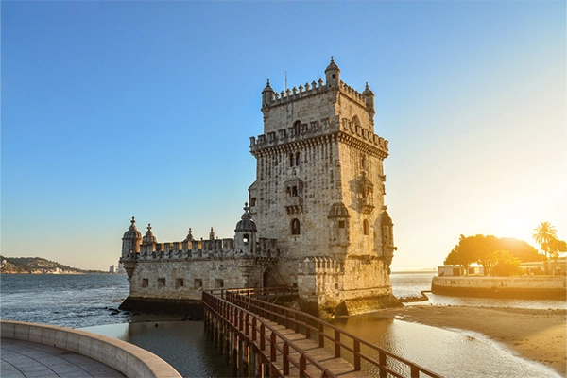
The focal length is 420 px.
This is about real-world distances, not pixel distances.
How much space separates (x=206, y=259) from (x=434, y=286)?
5211 cm

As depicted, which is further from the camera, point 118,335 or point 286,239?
point 286,239

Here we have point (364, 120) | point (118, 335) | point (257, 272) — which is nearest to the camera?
point (118, 335)

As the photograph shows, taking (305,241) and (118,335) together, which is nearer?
(118,335)

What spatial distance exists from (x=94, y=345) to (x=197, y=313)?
26482 mm

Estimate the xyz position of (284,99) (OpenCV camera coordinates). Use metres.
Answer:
(0.13, -8.46, 39.47)

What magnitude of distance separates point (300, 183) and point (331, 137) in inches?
188

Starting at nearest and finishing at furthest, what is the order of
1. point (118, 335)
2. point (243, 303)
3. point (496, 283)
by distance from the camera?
point (243, 303), point (118, 335), point (496, 283)

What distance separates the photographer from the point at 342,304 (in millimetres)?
32312

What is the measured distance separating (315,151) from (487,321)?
61.2 feet

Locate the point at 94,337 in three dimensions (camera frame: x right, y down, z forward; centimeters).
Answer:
(-489, 384, 1076)

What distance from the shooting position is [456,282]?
220ft

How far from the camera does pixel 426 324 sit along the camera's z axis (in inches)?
1188

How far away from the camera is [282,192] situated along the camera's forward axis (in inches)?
1473

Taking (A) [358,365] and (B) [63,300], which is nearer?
(A) [358,365]

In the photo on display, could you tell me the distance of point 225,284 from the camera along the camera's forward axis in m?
34.9

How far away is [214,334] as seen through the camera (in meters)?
25.1

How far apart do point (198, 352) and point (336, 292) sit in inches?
523

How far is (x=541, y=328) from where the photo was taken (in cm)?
2720

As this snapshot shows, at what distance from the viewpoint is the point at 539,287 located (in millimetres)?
56875

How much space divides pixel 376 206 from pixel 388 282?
24.8 feet

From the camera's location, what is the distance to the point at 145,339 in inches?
998

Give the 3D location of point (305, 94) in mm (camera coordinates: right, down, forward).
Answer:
(2028, -8672, 38062)
